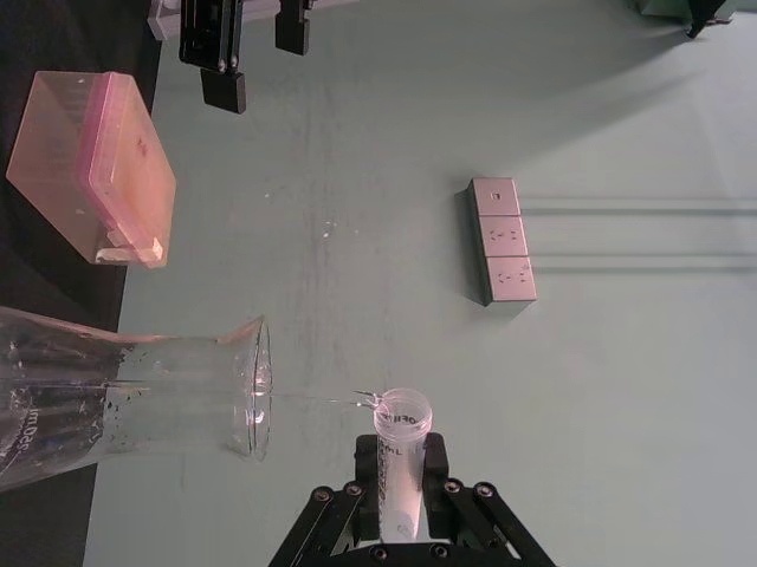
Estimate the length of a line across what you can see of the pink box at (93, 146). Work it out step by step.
Real span ≈ 12.7 cm
Endpoints: (86, 258), (98, 73)
Span in the image = √((98 − 86)² + (258 − 73)²) = 185 px
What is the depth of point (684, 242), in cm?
93.9
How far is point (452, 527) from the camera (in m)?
0.13
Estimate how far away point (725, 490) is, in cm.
76.7
